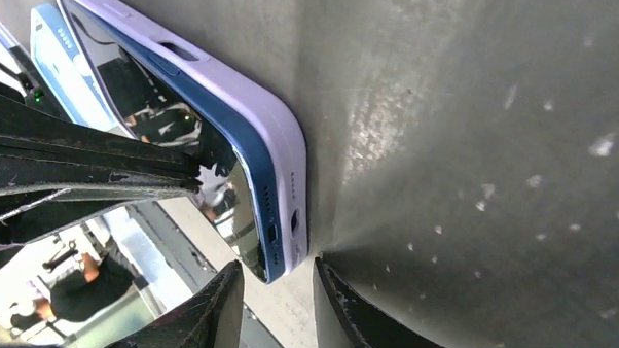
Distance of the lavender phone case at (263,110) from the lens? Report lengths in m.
0.106
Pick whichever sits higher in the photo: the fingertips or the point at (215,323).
the fingertips
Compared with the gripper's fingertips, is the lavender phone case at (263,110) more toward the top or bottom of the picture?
top
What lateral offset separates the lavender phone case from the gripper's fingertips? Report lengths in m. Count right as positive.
-0.003
